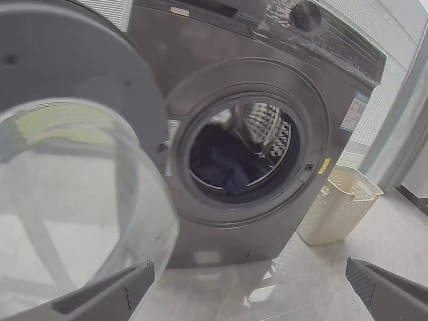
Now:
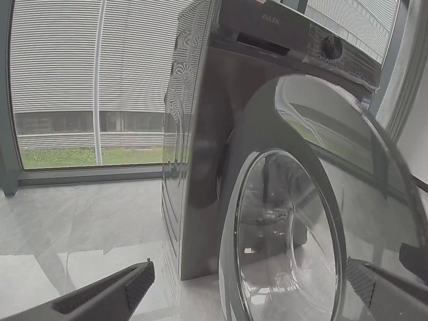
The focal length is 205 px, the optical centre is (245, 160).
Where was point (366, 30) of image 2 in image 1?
[391, 37]
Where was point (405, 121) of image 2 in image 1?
[424, 143]
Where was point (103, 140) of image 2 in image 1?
hidden
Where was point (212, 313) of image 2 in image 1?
[141, 311]
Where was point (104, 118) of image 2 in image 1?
hidden
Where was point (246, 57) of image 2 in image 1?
[176, 16]
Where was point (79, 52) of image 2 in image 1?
hidden
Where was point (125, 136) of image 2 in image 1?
hidden
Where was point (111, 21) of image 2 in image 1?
out of view
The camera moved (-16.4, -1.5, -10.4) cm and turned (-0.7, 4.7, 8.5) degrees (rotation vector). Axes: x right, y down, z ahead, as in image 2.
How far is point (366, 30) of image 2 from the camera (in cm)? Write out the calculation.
Match in image 1: (391, 37)
Lens distortion: too large to triangulate
Depth ≈ 144.2 cm
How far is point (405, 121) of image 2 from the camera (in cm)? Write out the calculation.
Match in image 1: (424, 143)
Lens distortion: too large to triangulate
Depth ≈ 210.0 cm
